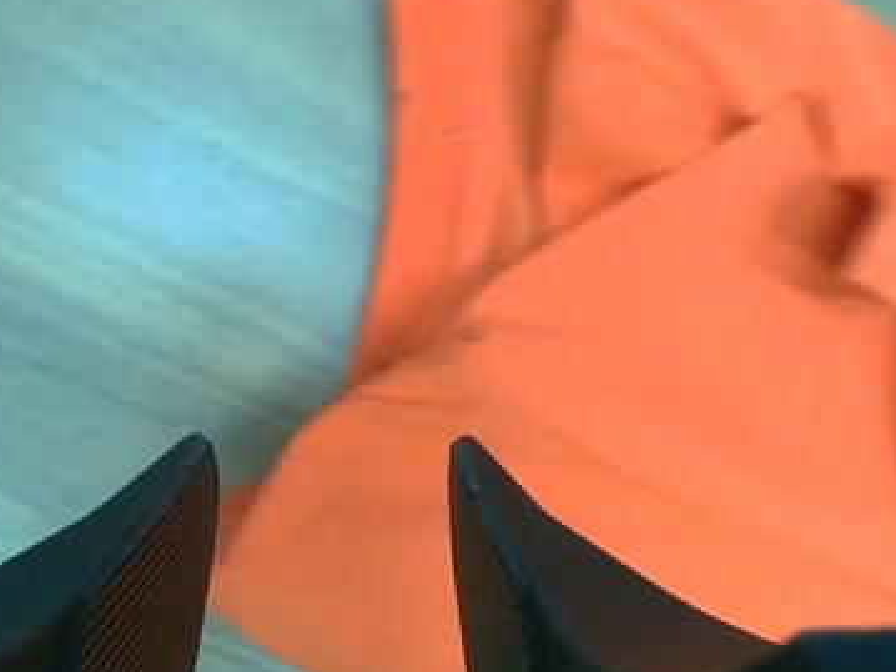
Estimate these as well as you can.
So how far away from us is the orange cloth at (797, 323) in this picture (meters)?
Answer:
Approximately 0.266 metres
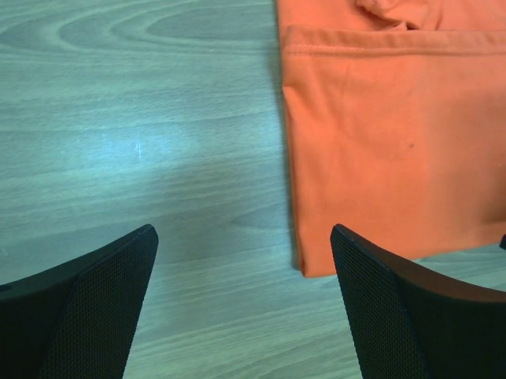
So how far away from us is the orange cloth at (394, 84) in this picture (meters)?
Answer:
Approximately 0.249 metres
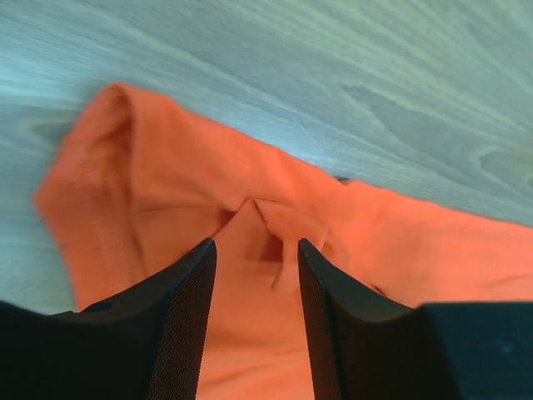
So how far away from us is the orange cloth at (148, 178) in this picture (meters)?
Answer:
Approximately 0.162 metres
